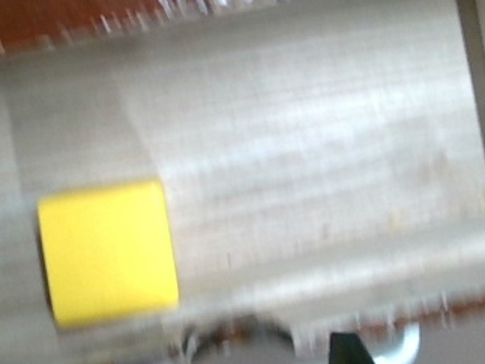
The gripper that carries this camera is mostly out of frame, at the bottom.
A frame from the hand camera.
From the fingertips, how far forward (along the gripper axis) is the yellow block? Answer in metres. Tell me briefly.
Still 0.066 m.
how to center the jaws on the yellow block? left or right, up or down, how much
Answer in metres. Tell me briefly.
0.026 m left and 0.012 m up should do it.
